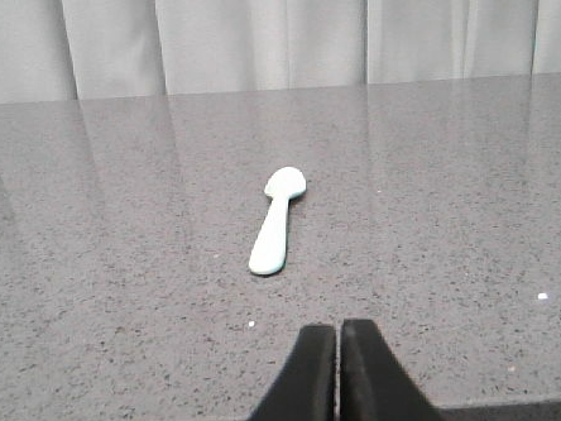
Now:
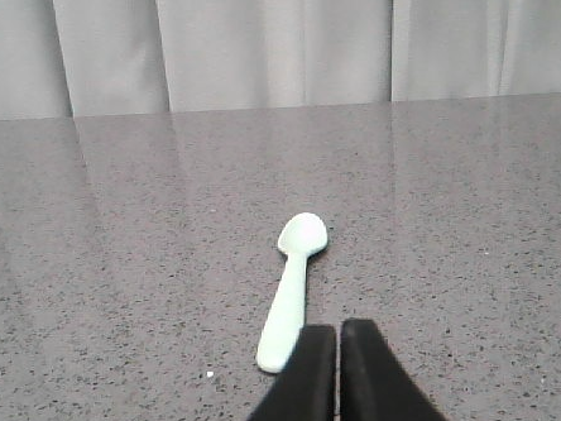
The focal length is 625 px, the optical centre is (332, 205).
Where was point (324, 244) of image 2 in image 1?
[303, 191]
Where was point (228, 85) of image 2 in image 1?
[218, 71]
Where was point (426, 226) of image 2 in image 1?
[389, 178]
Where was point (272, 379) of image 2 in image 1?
[261, 278]
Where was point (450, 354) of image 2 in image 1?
[399, 260]
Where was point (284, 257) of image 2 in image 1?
[270, 200]
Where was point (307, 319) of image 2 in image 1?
[289, 241]
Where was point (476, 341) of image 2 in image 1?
[421, 252]
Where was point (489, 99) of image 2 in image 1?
[452, 81]
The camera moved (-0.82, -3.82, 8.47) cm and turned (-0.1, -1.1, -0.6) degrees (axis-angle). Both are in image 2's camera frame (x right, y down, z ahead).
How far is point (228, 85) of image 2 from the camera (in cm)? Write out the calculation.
Match in image 1: (218, 71)
Lens distortion: small
Without the rotation = (218, 71) rotated by (0.1, 1.1, 0.6) degrees = (232, 69)
Shift in y = 69 − 85 = -16 px
Pixels from centre = 69 − 205 = -136 px
Depth = (focal length × move down − pixels from centre × move ahead) / shift = (625 × (-3.82) − (-136) × 8.47) / (-16) = (-2387.5 − (-1151.92)) / (-16) = -1235.58 / (-16) = 77.2 cm
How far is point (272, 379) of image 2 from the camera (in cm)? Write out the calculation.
Match in image 1: (261, 278)
Lens distortion: small
Without the rotation = (261, 278) rotated by (0.1, 1.1, 0.6) degrees = (272, 276)
Shift in y = 276 − 379 = -103 px
Pixels from centre = 276 − 205 = 71 px
Depth = (focal length × move down − pixels from centre × move ahead) / shift = (625 × (-3.82) − 71 × 8.47) / (-103) = (-2387.5 − 601.37) / (-103) = -2988.87 / (-103) = 29.0 cm
